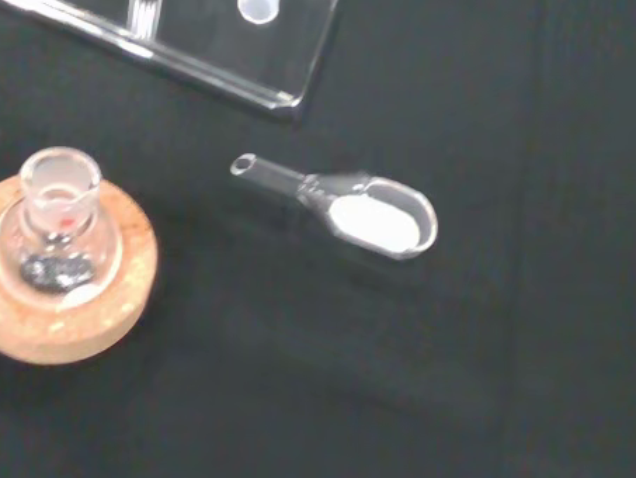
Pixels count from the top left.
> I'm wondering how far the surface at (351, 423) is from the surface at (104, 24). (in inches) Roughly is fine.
9 inches
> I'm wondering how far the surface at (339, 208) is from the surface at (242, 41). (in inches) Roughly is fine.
4 inches
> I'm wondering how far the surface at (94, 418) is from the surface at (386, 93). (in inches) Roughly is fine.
9 inches
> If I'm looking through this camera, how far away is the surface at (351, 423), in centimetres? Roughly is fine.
39 centimetres
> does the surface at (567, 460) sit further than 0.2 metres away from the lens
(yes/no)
yes
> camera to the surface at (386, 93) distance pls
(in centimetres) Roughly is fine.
48 centimetres
